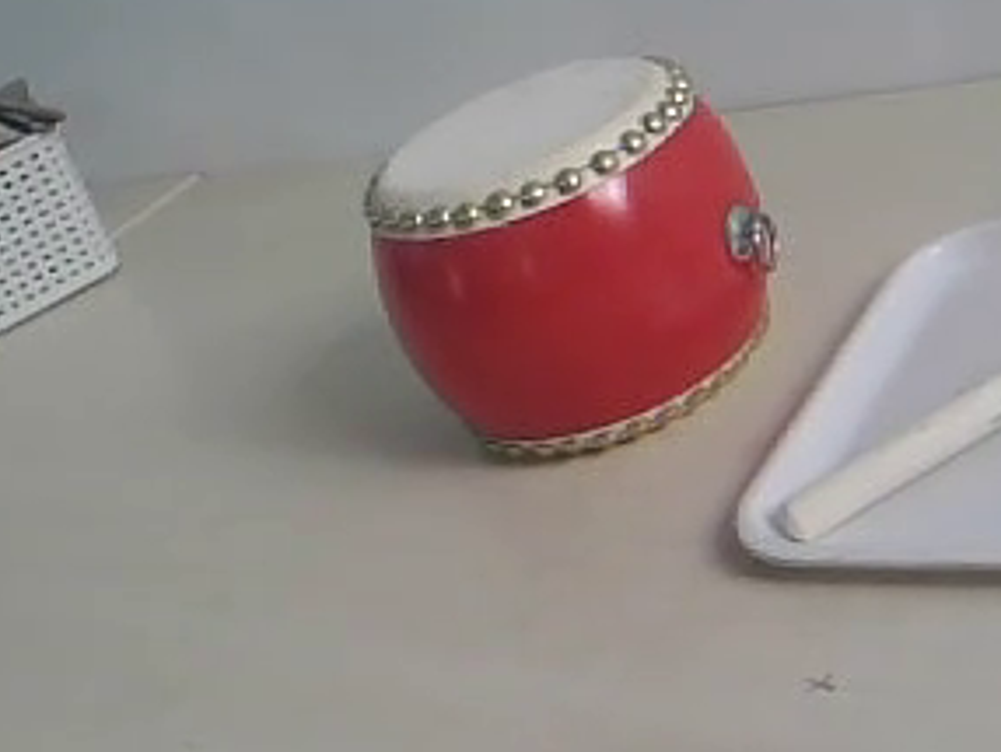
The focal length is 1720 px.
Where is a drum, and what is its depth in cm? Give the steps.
Pixel: (575, 229)
Edge pixels: (403, 345), (747, 173)
Size in the image = √((747 - 403)² + (345 - 173)²) = 385 px
Actual size ≈ 13.6 cm
Depth = focal length · actual size / size in the image = 1720 · 13.6 / 385 = 60.8 cm
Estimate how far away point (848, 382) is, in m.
0.575
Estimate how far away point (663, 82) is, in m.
0.595
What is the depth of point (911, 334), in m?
0.597
